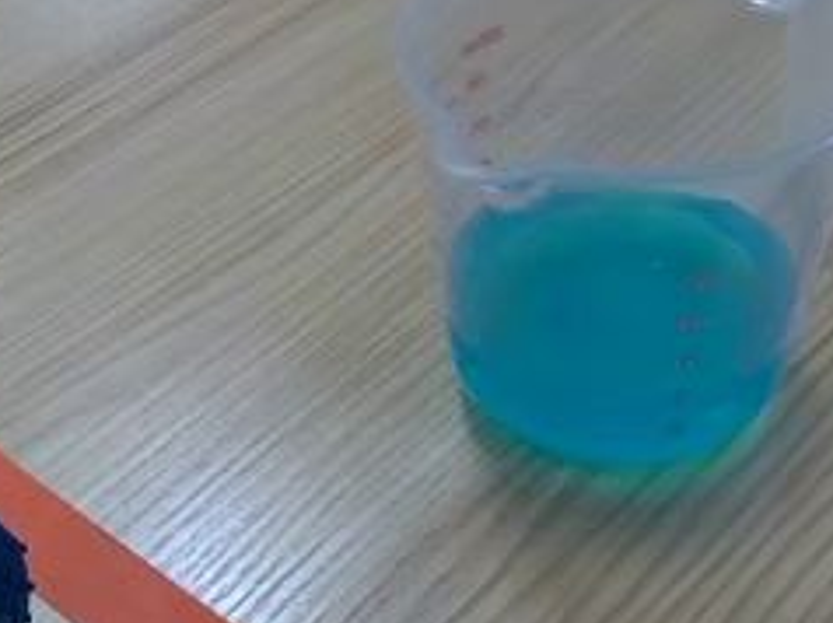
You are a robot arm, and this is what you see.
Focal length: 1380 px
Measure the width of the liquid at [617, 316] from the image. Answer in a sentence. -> In reality, the liquid at [617, 316] is 0.067 metres wide.
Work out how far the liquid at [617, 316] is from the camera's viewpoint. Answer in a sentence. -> The liquid at [617, 316] is at a depth of 0.257 metres.
